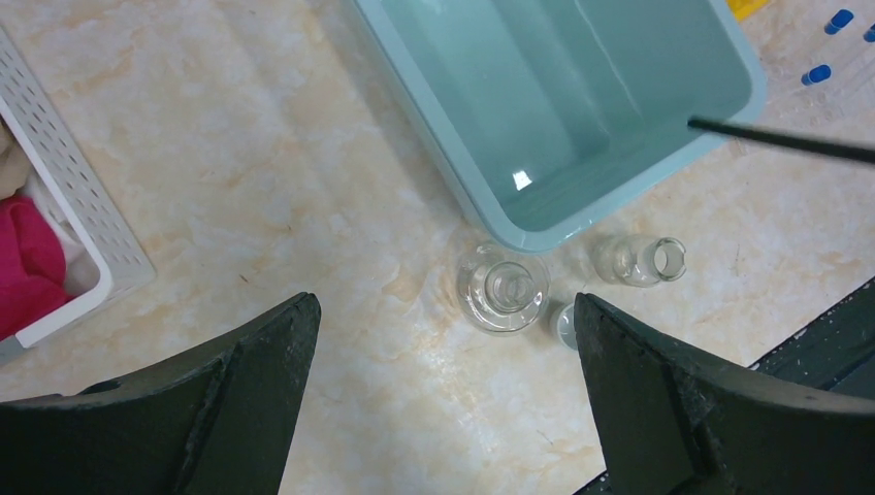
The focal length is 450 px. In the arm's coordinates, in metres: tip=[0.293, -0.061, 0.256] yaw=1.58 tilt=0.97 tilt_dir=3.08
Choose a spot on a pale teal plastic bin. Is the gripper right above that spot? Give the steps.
Pale teal plastic bin: at (551, 90)
Spot straight below the gripper: (415, 295)
Offset right in the image ≈ 0.126 m
Offset up in the image ≈ 0.192 m
Image right, in the arm's axes = (cos(yaw), sin(yaw)) = (cos(1.58), sin(1.58)) = (-0.009, 1.000)
Image up, in the arm's axes = (-sin(yaw), cos(yaw)) = (-1.000, -0.009)
Move = offset right · image right + offset up · image up = 0.126 · (-0.009, 1.000) + 0.192 · (-1.000, -0.009) = (-0.193, 0.124) m
Goal = tip + move = (0.293, -0.061) + (-0.193, 0.124) = (0.100, 0.063) m
Length of the move = √((-0.193)² + 0.124²) = 0.229 m
Lined up (within 0.02 m)? 0.229 ≥ 0.02, so no
